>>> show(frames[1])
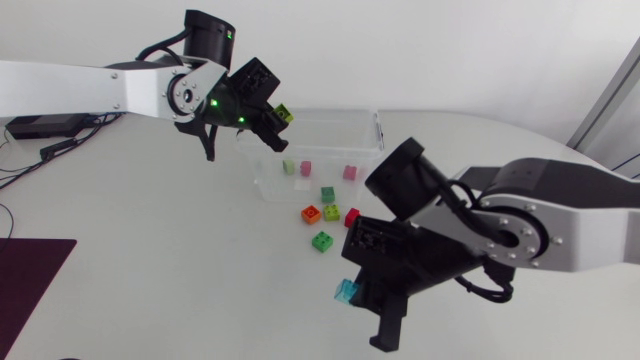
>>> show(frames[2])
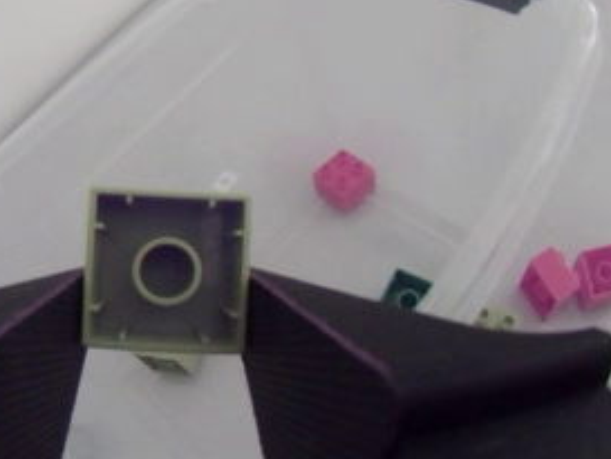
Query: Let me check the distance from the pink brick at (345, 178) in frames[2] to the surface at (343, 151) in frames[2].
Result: I get 0.023 metres.
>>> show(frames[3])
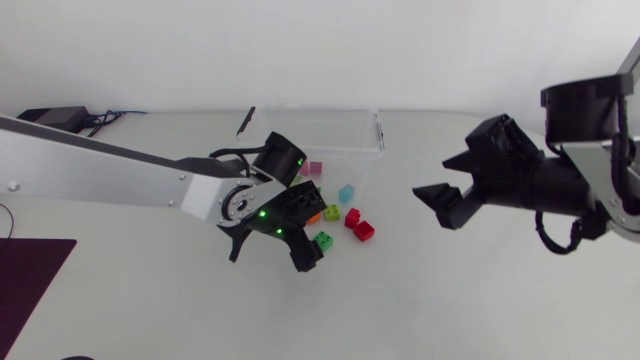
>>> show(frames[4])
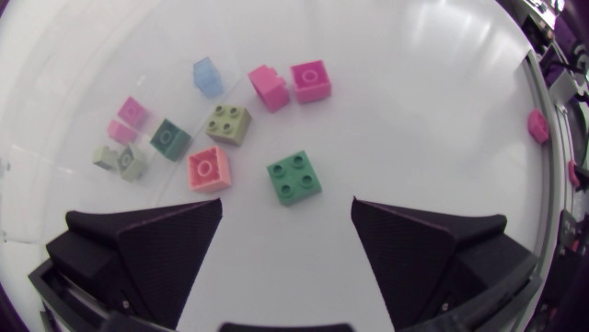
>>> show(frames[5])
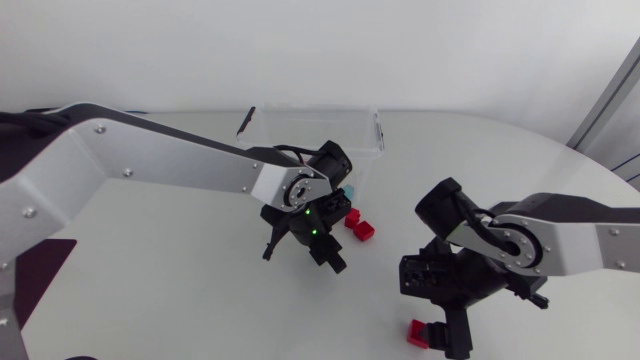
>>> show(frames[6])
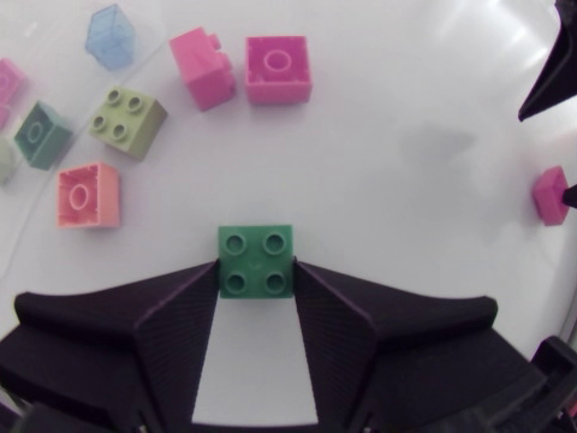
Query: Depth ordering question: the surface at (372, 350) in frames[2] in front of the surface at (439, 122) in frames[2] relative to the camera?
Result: Yep.
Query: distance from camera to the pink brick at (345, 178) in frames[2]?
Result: 0.346 metres from the camera.
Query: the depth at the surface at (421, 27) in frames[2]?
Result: It's roughly 0.256 metres from the lens.
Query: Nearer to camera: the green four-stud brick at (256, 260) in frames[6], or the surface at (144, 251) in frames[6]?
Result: The green four-stud brick at (256, 260) in frames[6] is nearer the lens.
